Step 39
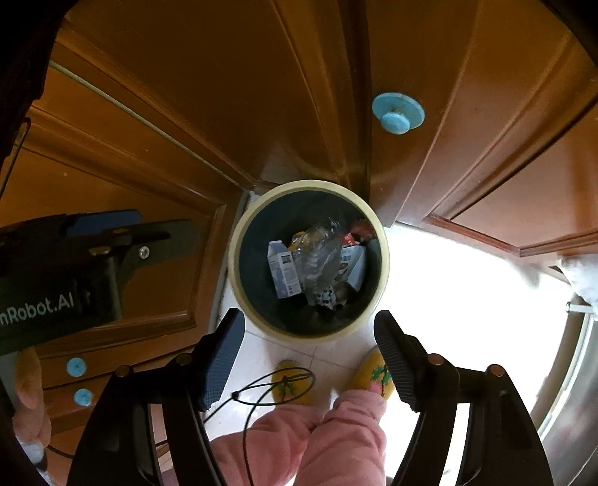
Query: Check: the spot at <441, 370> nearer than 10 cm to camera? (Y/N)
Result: Y
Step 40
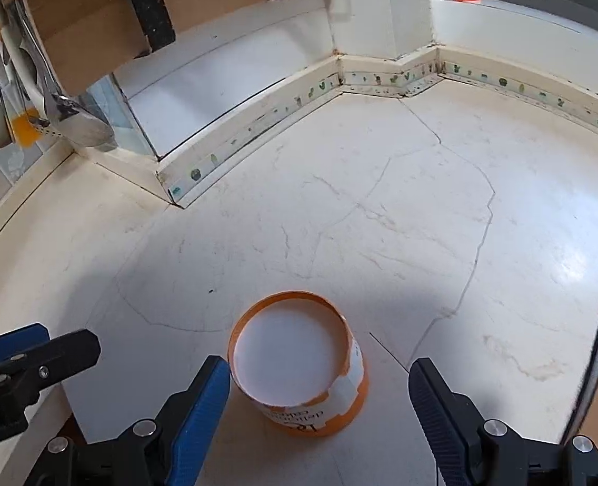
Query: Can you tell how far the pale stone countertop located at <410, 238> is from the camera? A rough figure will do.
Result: 19 cm
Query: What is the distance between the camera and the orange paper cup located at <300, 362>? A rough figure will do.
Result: 11 cm
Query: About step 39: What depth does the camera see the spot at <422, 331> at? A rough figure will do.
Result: 51 cm
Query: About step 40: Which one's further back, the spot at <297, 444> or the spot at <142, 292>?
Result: the spot at <142, 292>
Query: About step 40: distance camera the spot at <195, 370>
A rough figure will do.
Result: 17 cm
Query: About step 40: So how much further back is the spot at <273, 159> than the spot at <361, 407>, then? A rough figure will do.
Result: 15 cm
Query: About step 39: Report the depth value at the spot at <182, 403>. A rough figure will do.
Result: 5 cm
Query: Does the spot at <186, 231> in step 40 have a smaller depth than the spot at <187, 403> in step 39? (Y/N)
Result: N
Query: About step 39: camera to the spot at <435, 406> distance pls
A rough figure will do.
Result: 5 cm
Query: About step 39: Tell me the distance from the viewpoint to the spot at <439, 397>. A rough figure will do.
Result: 5 cm
